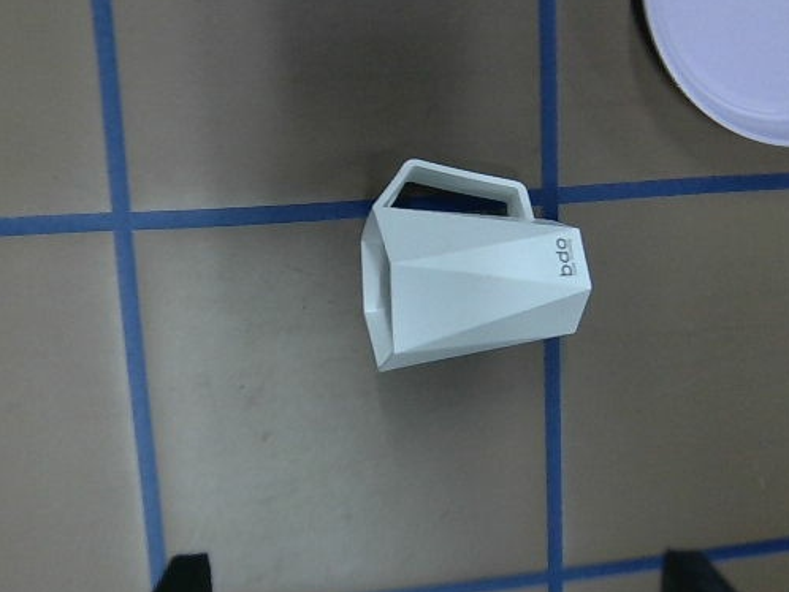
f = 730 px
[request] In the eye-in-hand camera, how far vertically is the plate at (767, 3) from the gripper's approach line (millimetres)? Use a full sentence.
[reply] The up/down offset of the plate at (767, 3) from the tool axis, in the gripper's own frame, is 199 mm up.
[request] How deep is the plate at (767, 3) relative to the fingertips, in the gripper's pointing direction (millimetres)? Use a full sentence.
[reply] Along the gripper's pointing direction, the plate at (767, 3) lies ahead of the fingertips by 280 mm.
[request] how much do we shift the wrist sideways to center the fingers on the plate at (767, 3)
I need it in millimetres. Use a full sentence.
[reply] Measured left/right from the fingertips, the plate at (767, 3) sits 208 mm to the right.
